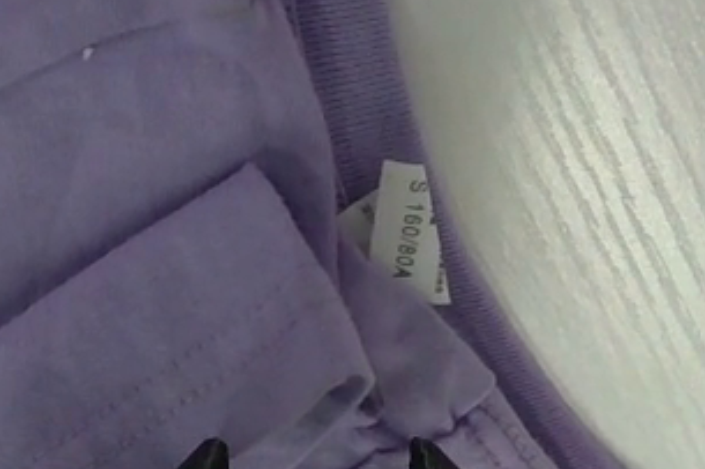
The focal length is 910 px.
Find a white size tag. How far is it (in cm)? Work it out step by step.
Position in the image: (405, 229)
Edge pixels: (387, 160), (412, 287)
Size in the image = sqrt((412 - 387)^2 + (287 - 160)^2) = 129 px
True size ≈ 2.4 cm
Depth = focal length * true size / size in the image = 910 * 2.4 / 129 = 16.9 cm
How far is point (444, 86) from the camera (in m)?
0.155
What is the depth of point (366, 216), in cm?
16.4
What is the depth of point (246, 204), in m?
0.155
